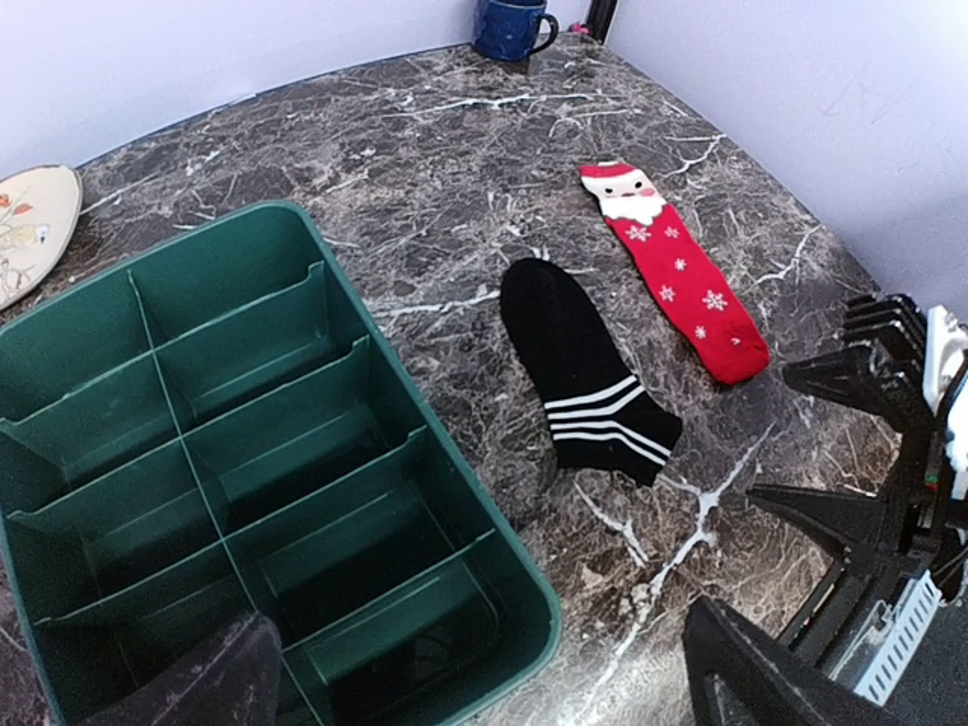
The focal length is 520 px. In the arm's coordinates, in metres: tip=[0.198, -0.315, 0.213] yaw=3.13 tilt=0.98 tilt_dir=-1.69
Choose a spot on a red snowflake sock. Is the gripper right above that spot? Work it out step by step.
Red snowflake sock: at (687, 286)
Going straight down, the gripper lands at: (423, 647)
Error right in the picture ≈ 0.215 m
Error up in the picture ≈ 0.274 m
Picture right, in the arm's axes = (cos(yaw), sin(yaw)) = (cos(3.13), sin(3.13)) = (-1.000, 0.012)
Picture up, in the arm's axes = (-sin(yaw), cos(yaw)) = (-0.012, -1.000)
Move = error right × picture right + error up × picture up = 0.215 × (-1.000, 0.012) + 0.274 × (-0.012, -1.000) = (-0.218, -0.271) m
Goal = tip + move = (0.198, -0.315) + (-0.218, -0.271) = (-0.020, -0.586) m
Length of the move = √((-0.218)² + (-0.271)²) = 0.348 m
Lined up (within 0.02 m)? 0.348 ≥ 0.02, so no
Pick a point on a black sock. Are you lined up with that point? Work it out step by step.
Black sock: at (607, 424)
Going straight down, the gripper lands at: (423, 647)
Error right in the picture ≈ 0.121 m
Error up in the picture ≈ 0.143 m
Picture right, in the arm's axes = (cos(yaw), sin(yaw)) = (cos(3.13), sin(3.13)) = (-1.000, 0.012)
Picture up, in the arm's axes = (-sin(yaw), cos(yaw)) = (-0.012, -1.000)
Move = error right × picture right + error up × picture up = 0.121 × (-1.000, 0.012) + 0.143 × (-0.012, -1.000) = (-0.123, -0.142) m
Goal = tip + move = (0.198, -0.315) + (-0.123, -0.142) = (0.075, -0.457) m
Length of the move = √((-0.123)² + (-0.142)²) = 0.188 m
Lined up (within 0.02 m)? 0.188 ≥ 0.02, so no
